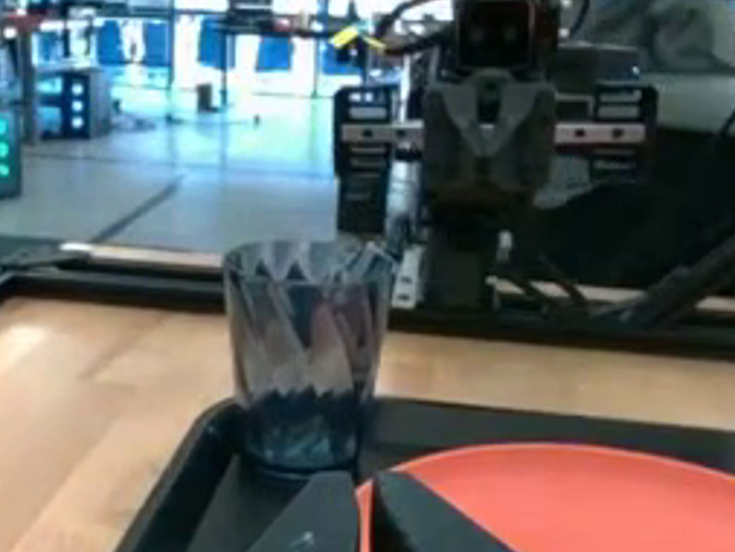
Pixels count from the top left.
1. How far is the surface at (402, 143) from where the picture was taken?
579 millimetres or so.
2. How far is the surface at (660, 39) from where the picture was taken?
1344 millimetres or so.
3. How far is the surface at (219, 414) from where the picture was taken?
524 millimetres or so.
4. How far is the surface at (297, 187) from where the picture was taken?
5205 millimetres or so.
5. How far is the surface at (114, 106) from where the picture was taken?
5674 millimetres or so.
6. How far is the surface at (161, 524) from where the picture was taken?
413 millimetres or so.
